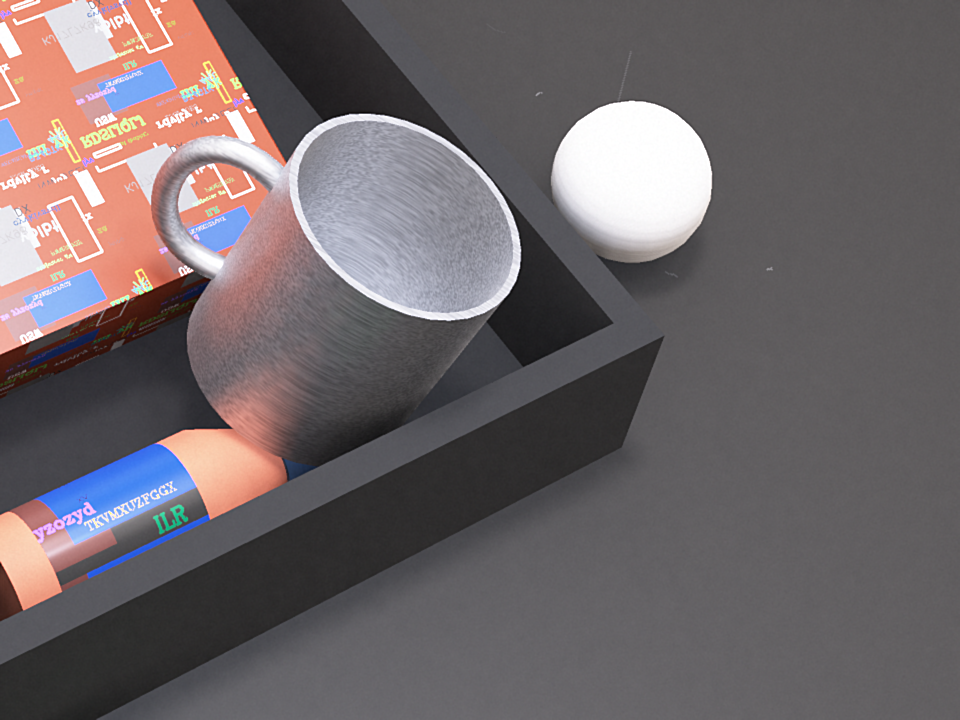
(1) Could you work out the distance between the mug at (x=311, y=321) and the bottle at (x=129, y=510)?
Solution: It's about 9.5 centimeters.
(2) Could you work out the distance between the surface at (x=217, y=440) and the ball at (x=632, y=181)?
Solution: It's about 20.8 centimeters.
(3) Could you work out the distance between the surface at (x=14, y=565) and the surface at (x=855, y=415)?
Solution: It's about 35.7 centimeters.
(4) Could you work out the distance between the surface at (x=894, y=247) and the surface at (x=199, y=186)?
Solution: It's about 31.8 centimeters.
(5) Could you work out the distance between the surface at (x=91, y=429) and the surface at (x=291, y=520)?
Solution: It's about 12.9 centimeters.
(6) how far away is the mug at (x=311, y=321) from the camera in this shot
Solution: It's 80.7 centimeters away.
(7) Depth reading at the bottle at (x=129, y=510)?
Solution: Roughly 82.8 centimeters.
